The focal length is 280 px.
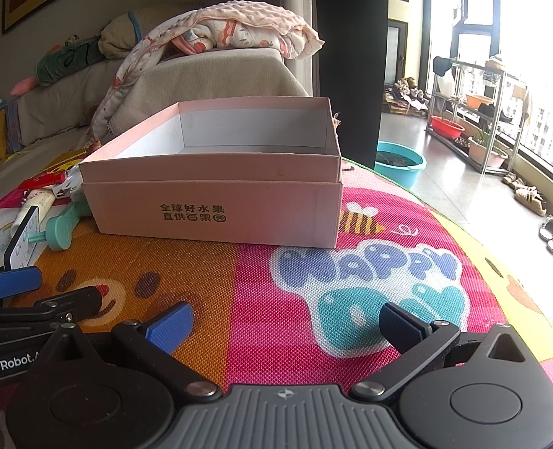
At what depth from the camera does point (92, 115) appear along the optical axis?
2.792 feet

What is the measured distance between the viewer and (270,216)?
0.185m

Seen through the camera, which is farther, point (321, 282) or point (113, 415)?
point (321, 282)

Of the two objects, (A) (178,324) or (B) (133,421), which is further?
(A) (178,324)

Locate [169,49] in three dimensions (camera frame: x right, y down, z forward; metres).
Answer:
(-0.198, -0.326, 0.430)

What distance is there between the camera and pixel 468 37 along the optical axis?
73.18 inches

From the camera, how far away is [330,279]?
172 millimetres

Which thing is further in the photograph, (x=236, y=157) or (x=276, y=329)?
(x=236, y=157)

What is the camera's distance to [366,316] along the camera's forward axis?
5.82 inches

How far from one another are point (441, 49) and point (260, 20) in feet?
10.233

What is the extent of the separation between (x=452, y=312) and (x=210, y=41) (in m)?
0.537

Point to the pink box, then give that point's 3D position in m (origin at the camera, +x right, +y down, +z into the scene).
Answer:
(220, 193), at (-0.036, -0.020, 0.179)

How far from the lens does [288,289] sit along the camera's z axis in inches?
6.57

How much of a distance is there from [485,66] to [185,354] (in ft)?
7.520

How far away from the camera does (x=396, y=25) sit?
2.596m

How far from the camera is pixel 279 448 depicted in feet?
0.125

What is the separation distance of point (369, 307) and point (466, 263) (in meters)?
0.108

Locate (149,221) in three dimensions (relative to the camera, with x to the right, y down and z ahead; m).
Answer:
(-0.095, -0.003, 0.200)
